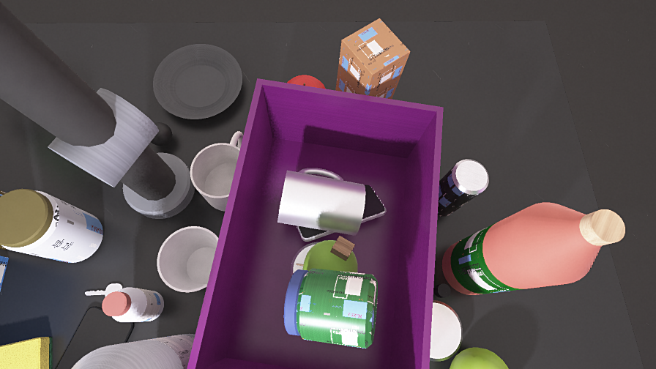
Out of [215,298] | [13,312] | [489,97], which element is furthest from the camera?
[489,97]

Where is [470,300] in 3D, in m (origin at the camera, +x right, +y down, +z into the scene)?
(0.228, 0.186, 0.615)

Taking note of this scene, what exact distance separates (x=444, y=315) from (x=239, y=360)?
0.31 m

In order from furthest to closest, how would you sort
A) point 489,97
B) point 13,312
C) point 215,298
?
point 489,97 → point 13,312 → point 215,298

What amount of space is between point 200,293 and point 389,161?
1.257 ft

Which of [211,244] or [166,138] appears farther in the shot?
[166,138]

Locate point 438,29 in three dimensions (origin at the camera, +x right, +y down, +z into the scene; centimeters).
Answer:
(22.6, -31.6, 78.6)

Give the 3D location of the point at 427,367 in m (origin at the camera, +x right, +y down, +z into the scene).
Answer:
(0.109, 0.201, 0.424)

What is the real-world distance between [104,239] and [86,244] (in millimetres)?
44

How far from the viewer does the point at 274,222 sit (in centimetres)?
63.7

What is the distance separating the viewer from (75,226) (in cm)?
54.0

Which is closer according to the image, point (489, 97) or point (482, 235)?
point (482, 235)

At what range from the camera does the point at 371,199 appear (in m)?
0.63

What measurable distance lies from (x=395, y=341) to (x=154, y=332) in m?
0.36

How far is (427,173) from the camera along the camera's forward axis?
1.723 feet

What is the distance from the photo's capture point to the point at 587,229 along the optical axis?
13.50 inches

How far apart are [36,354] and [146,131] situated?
0.36 metres

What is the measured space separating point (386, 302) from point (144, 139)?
0.42 m

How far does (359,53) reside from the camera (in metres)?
0.51

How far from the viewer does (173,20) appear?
1.60 m

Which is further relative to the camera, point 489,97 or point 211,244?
point 489,97

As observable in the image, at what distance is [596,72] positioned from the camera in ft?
5.32

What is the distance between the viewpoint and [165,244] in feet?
1.77
